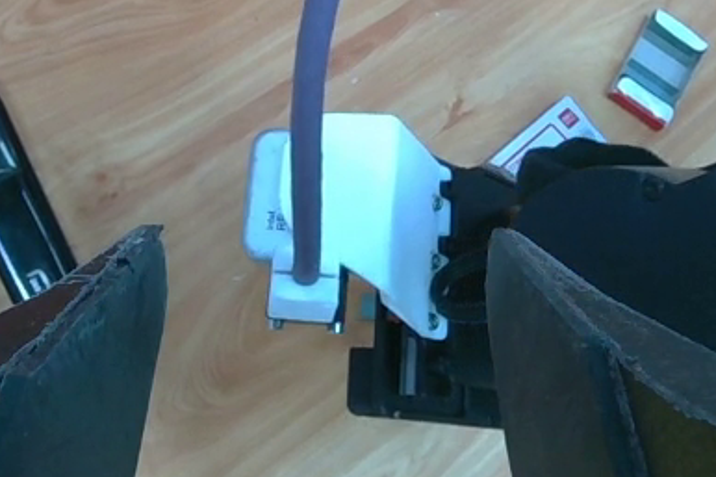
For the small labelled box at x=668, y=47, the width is 3.8 cm.
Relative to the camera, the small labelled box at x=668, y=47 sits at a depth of 49.1 cm.
